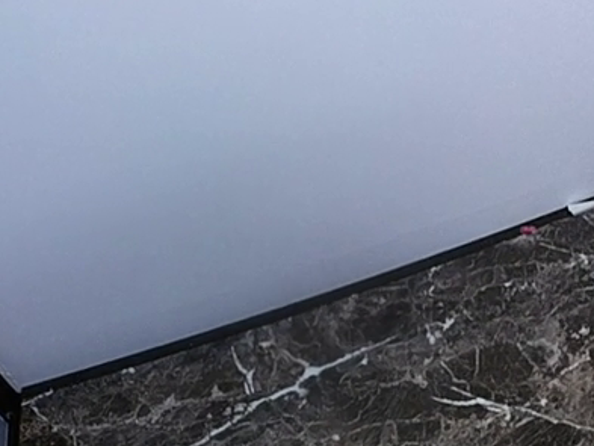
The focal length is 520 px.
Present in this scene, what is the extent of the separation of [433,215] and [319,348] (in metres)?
0.214

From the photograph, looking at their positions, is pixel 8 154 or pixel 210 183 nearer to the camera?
pixel 8 154

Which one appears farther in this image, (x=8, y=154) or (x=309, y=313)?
(x=309, y=313)

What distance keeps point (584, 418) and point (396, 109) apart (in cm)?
36.7

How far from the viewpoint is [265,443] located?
476mm

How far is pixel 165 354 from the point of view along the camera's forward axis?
0.587m

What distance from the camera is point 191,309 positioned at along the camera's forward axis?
59.5 centimetres

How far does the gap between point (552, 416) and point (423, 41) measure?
39.1cm

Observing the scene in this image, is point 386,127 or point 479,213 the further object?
point 479,213

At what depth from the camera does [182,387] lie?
0.544m

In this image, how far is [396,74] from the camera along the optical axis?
1.649 ft

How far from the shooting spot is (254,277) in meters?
0.595

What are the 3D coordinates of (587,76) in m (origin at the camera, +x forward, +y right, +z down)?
(0.569, 0.366, -0.189)

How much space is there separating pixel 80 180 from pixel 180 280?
164 millimetres

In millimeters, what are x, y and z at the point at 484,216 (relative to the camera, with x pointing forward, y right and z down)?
(650, 245, -10)

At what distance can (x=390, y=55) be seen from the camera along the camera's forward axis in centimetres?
48.9

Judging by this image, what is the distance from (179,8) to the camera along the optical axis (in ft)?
1.345
